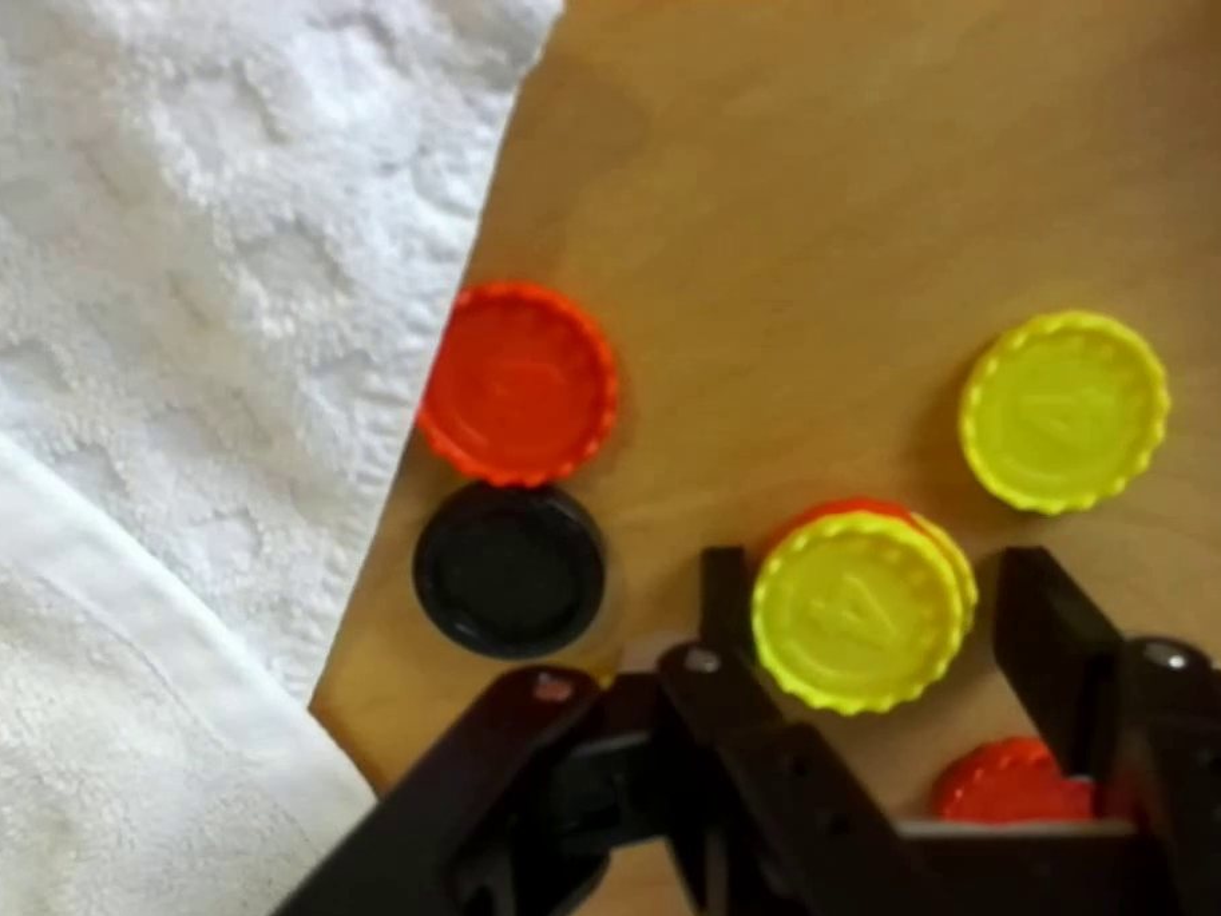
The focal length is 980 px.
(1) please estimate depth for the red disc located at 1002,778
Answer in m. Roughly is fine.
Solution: 0.18 m
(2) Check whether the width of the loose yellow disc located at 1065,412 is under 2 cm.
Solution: no
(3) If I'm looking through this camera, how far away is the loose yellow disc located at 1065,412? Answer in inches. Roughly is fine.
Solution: 6 in
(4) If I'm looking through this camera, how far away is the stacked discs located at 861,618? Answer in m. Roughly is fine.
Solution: 0.16 m
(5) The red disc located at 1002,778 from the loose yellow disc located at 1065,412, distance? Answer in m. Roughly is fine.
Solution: 0.07 m
